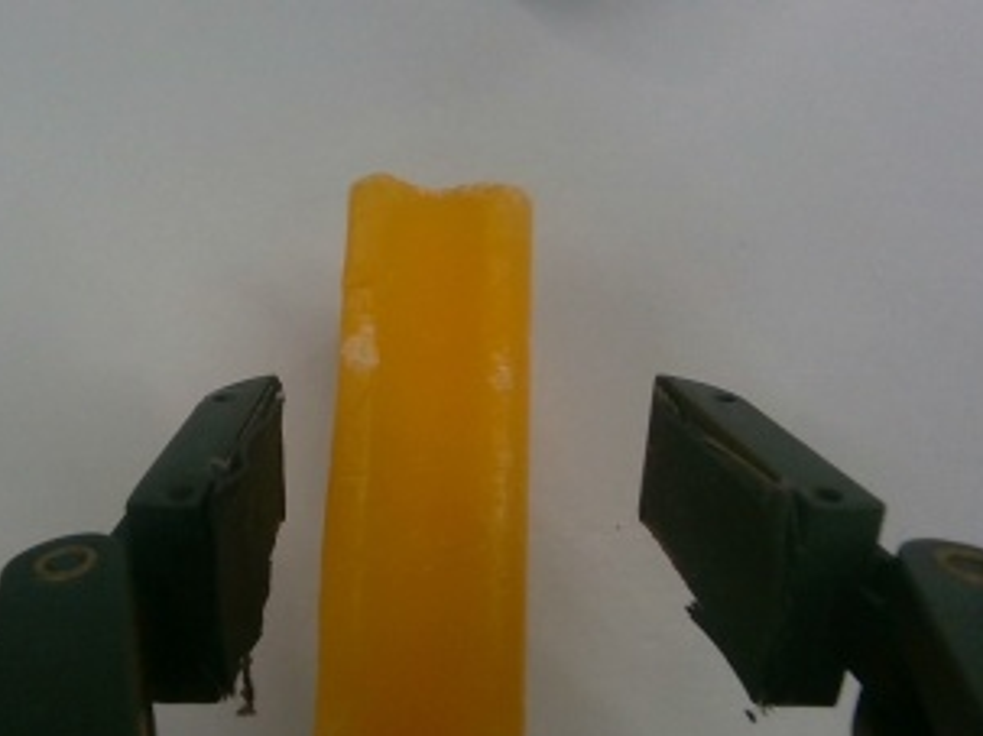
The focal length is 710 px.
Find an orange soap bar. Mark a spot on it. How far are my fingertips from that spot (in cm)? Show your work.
Where the fingertips would meet: pixel (459, 442), depth ≈ 11.2 cm
Orange soap bar: pixel (423, 594), depth ≈ 9.5 cm
Forward = object depth - fingertip depth = 9.5 - 11.2 = -1.7 cm
Right of the fingertips ≈ -0.6 cm
Down from the fingertips ≈ 1.9 cm
Distance = √(forward² + right² + down²) = √((-1.7)² + (-0.6)² + 1.9²) = 2.6 cm
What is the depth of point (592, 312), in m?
0.17
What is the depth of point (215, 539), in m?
0.07
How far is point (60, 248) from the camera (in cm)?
17.7
